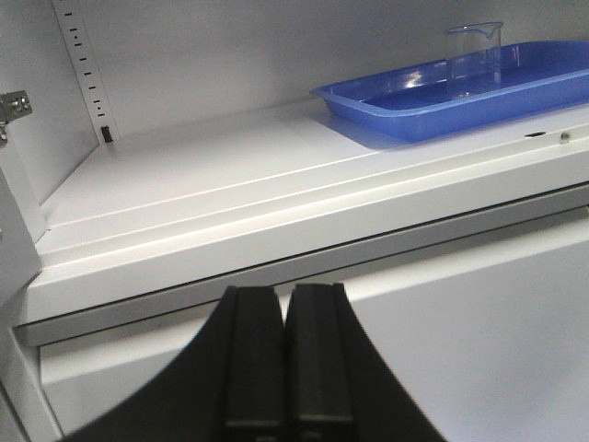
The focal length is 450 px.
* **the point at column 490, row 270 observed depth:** 327 millimeters
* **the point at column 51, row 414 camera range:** 297 millimeters
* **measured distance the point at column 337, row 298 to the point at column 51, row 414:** 280 millimeters
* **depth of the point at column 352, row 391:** 73 millimeters
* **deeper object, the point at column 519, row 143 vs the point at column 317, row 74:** the point at column 317, row 74
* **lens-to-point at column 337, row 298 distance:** 102 millimeters
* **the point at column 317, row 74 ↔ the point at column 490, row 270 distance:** 471 millimeters
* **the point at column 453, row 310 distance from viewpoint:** 330 millimeters
